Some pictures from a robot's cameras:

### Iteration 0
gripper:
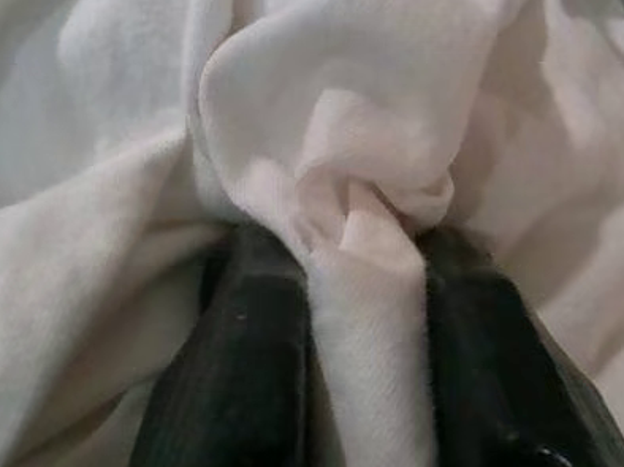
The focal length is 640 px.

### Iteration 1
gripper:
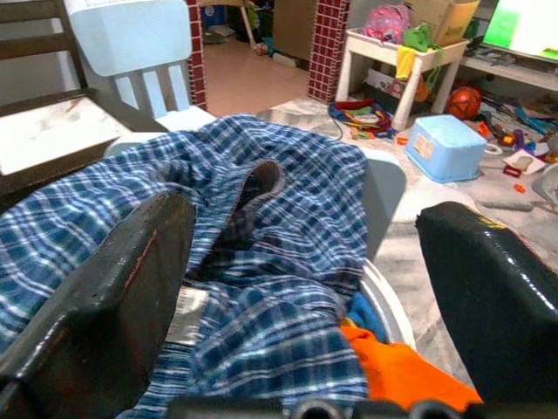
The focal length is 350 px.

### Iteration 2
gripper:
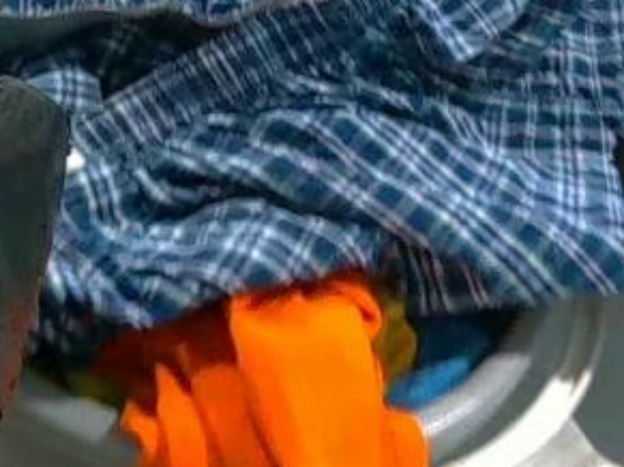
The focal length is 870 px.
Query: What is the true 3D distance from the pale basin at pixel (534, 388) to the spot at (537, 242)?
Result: Approximately 7.9 cm
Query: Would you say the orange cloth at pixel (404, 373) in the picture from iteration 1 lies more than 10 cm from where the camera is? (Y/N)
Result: Y
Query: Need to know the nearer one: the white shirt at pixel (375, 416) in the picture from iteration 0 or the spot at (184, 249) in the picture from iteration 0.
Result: The white shirt at pixel (375, 416) in the picture from iteration 0
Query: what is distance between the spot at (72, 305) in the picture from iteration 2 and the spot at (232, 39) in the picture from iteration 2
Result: Approximately 13.7 cm
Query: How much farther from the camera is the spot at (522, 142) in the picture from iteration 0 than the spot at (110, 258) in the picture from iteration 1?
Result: 3.2 cm
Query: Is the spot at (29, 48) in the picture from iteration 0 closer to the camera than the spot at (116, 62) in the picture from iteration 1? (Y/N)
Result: Y
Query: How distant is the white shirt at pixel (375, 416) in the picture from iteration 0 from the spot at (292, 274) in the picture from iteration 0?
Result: Approximately 2.0 cm
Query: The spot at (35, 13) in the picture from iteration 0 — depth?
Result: Approximately 9.4 cm
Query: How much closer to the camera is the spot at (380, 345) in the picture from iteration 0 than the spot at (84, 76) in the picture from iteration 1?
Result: 94.5 cm
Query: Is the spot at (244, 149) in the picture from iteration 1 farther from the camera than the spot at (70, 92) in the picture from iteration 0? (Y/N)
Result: Y
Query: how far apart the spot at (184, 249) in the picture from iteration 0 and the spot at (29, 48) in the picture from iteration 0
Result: Approximately 4.0 cm
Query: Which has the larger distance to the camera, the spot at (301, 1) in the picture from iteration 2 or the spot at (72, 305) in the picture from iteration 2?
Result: The spot at (301, 1) in the picture from iteration 2
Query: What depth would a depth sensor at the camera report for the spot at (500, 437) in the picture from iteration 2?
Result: Approximately 38.7 cm
